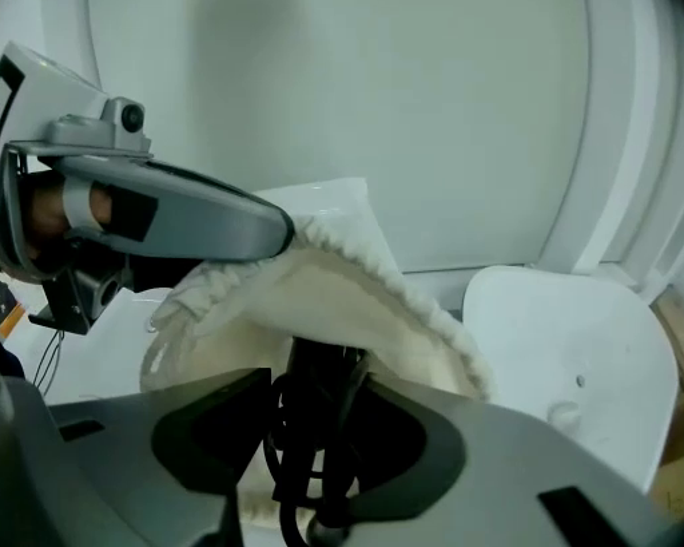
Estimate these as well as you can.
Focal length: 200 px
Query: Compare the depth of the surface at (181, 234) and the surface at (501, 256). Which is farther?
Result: surface at (501, 256)
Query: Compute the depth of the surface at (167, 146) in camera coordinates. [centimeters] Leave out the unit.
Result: 38.4
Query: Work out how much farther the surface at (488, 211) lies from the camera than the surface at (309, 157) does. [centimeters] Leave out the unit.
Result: 12.1
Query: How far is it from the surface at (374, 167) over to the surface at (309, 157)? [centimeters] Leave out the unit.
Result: 17.0
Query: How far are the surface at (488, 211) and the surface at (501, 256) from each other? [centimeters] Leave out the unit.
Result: 23.4
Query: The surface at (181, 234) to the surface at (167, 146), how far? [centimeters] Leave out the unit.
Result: 62.9
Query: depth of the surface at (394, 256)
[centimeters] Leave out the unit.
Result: 67.7
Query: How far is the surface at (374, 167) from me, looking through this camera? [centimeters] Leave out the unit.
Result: 48.8
